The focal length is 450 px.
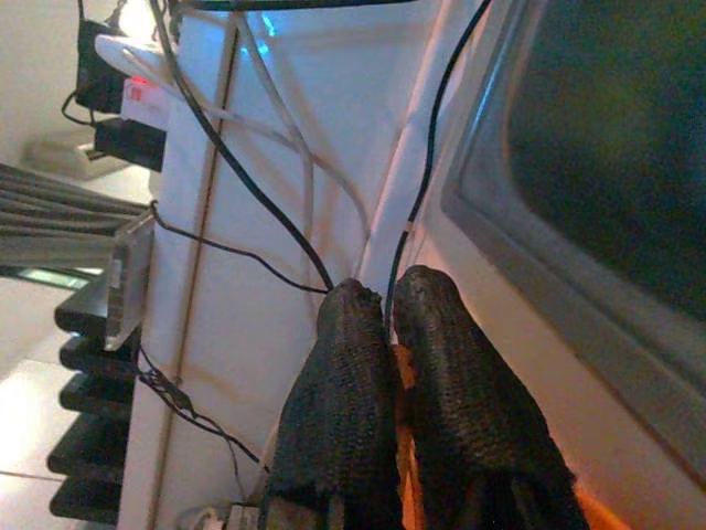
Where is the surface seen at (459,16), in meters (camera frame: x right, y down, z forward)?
(0.081, -0.205, 0.362)

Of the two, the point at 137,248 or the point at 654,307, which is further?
the point at 137,248

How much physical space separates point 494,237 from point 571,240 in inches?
2.40

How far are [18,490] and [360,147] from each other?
2.452ft

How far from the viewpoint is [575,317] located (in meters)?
0.18

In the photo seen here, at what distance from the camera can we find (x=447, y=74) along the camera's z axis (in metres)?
0.38

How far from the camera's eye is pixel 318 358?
0.07 metres

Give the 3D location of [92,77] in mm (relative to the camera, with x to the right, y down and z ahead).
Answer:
(-248, -174, 406)

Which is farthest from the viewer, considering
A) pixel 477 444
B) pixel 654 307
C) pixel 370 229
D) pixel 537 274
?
pixel 370 229

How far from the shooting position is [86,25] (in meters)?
0.38

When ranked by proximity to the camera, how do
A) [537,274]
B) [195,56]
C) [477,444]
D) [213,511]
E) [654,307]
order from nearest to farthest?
[477,444] < [654,307] < [537,274] < [195,56] < [213,511]

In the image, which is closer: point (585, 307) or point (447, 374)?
point (447, 374)

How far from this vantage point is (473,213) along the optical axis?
30.7 centimetres

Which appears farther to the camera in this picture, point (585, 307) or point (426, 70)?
point (426, 70)

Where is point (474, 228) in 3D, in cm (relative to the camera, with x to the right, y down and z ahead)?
(7.7, -2.5, 30.0)

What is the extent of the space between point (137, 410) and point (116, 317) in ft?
0.47

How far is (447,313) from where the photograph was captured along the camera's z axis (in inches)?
3.03

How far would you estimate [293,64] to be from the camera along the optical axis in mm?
368

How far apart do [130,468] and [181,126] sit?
15.89 inches

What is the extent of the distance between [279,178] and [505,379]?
0.36 m

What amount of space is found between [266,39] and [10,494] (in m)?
0.77

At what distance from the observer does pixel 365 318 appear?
7.8cm

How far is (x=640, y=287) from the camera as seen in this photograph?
16.5cm
